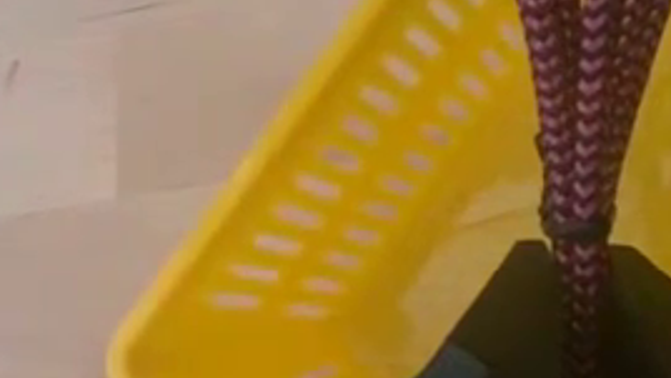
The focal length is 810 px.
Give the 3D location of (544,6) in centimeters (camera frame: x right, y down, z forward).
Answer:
(2.3, -2.1, 8.9)

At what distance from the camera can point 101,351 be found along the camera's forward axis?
0.789ft

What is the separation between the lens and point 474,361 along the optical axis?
0.234ft

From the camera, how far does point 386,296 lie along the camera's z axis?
202 mm

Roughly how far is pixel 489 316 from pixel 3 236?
21.2 centimetres

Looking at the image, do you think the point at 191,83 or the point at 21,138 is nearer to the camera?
the point at 191,83

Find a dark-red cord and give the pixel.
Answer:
(589, 86)

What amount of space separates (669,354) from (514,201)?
0.404ft

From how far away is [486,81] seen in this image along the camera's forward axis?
0.189 m

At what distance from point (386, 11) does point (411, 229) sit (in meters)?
0.062

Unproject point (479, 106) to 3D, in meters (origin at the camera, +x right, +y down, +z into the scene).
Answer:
(0.035, -0.020, 0.193)

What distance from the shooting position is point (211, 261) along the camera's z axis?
0.169 m

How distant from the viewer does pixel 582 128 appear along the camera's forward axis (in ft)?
0.294

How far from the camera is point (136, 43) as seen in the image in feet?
0.835

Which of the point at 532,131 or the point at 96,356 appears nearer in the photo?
the point at 532,131

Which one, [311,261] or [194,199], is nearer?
[311,261]

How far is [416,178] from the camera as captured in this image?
7.64 inches

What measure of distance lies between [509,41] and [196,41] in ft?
0.324
